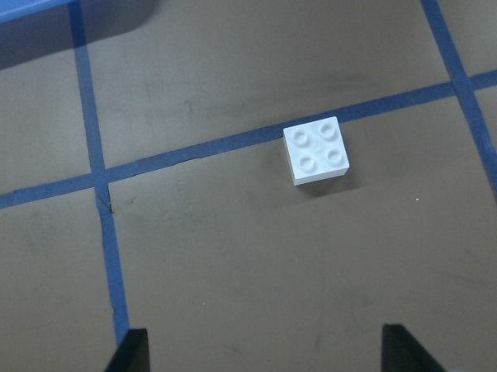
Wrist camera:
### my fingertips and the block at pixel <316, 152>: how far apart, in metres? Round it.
Roughly 0.11 metres.

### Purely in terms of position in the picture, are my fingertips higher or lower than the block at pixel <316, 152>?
Lower.

